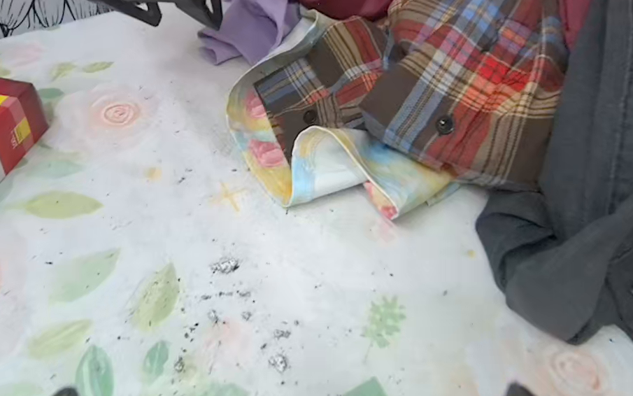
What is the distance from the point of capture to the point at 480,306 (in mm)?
312

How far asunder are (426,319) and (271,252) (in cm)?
10.6

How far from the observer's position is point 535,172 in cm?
29.9

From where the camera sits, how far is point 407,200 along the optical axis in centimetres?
32.3

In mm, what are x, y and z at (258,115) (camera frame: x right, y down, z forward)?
(-52, -68, 407)

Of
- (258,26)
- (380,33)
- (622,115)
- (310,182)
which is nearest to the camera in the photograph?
(622,115)

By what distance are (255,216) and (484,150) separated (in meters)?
0.161

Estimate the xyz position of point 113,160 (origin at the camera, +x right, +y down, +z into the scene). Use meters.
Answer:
(-0.163, -0.029, 0.366)

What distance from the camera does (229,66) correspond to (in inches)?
18.20

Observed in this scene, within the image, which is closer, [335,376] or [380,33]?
[335,376]

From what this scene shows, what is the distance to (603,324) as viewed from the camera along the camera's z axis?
290 millimetres

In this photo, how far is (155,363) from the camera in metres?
0.270

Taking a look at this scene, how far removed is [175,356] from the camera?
0.273 m

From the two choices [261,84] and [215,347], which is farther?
[261,84]

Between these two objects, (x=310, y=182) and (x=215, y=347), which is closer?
(x=215, y=347)

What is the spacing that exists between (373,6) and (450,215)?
202 mm

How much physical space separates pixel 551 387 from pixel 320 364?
0.427ft

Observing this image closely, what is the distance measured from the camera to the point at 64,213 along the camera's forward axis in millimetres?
329

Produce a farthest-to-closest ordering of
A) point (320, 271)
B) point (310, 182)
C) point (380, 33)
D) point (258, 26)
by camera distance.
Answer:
point (258, 26)
point (380, 33)
point (310, 182)
point (320, 271)

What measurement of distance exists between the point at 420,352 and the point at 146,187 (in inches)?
8.60

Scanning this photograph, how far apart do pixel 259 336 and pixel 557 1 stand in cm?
27.9

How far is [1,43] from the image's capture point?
460 mm

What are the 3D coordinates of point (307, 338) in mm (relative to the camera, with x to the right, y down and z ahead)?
(-6, 76, 287)
